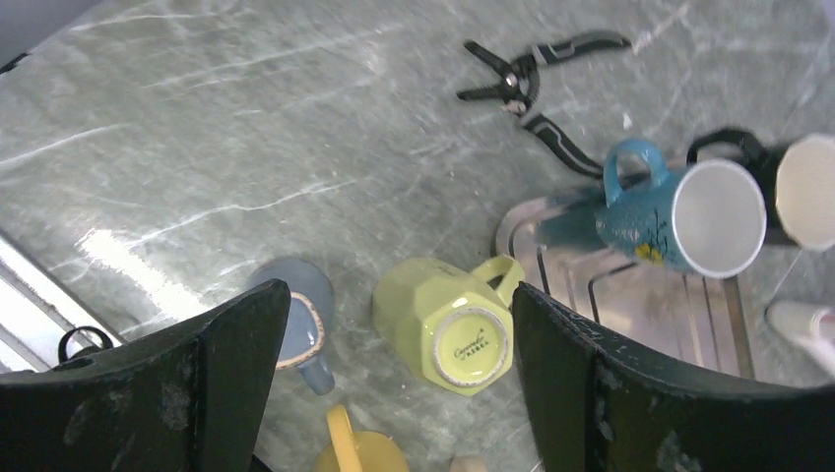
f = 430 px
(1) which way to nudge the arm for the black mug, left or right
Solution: Right for the black mug.
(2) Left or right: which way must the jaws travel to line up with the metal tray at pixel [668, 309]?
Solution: From what I can see, right.
